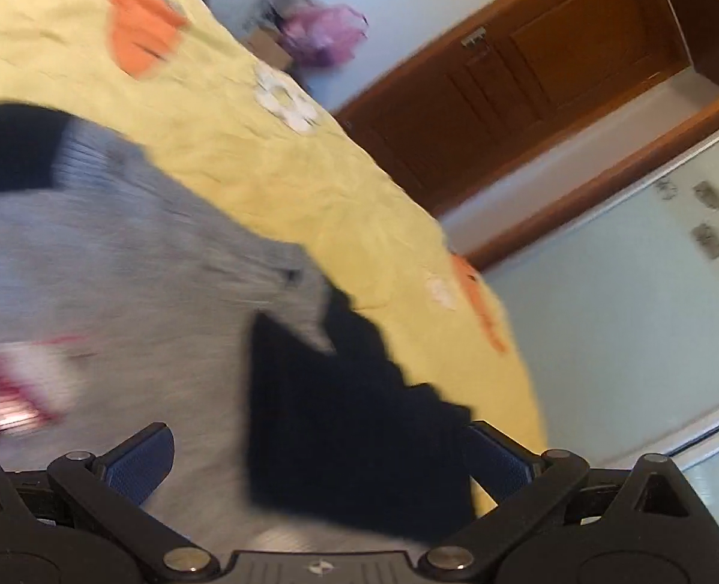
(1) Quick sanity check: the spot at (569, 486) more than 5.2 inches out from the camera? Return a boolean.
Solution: false
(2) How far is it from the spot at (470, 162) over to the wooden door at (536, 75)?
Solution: 25.2 inches
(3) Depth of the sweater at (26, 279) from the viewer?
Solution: 5.7 inches
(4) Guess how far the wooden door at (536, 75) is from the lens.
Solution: 80.5 inches
